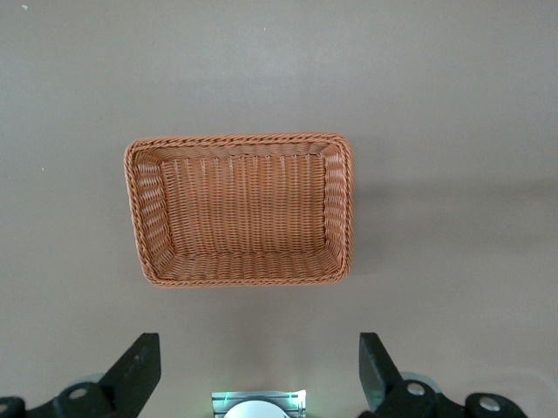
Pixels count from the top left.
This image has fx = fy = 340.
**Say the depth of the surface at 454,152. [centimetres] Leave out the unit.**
55.6

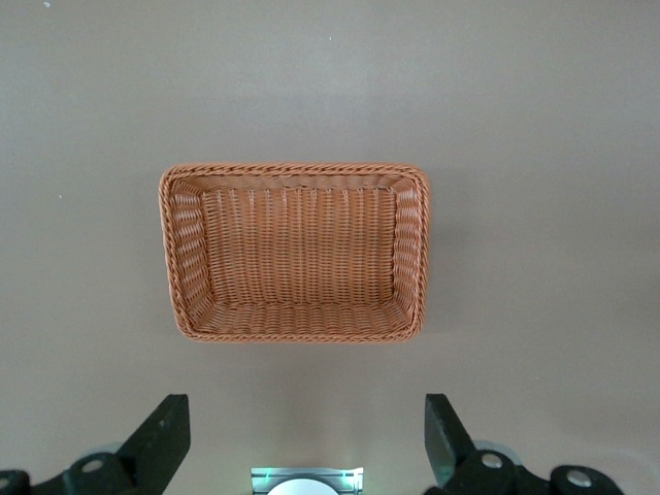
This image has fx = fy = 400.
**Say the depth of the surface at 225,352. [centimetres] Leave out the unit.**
62.3

